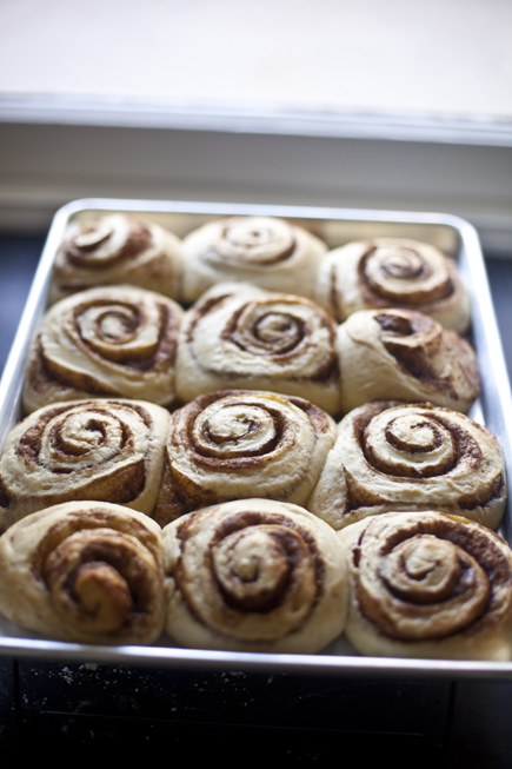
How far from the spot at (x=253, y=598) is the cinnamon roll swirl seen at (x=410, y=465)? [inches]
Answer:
4.3
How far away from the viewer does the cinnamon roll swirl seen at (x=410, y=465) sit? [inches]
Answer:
21.2
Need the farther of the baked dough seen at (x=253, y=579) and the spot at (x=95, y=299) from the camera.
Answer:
spot at (x=95, y=299)
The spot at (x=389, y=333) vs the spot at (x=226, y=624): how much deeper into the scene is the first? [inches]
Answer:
4.7
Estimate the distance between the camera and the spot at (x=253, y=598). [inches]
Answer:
19.0
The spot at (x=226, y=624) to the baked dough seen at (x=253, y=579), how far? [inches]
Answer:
0.9
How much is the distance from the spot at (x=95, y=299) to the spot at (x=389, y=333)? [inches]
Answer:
6.6
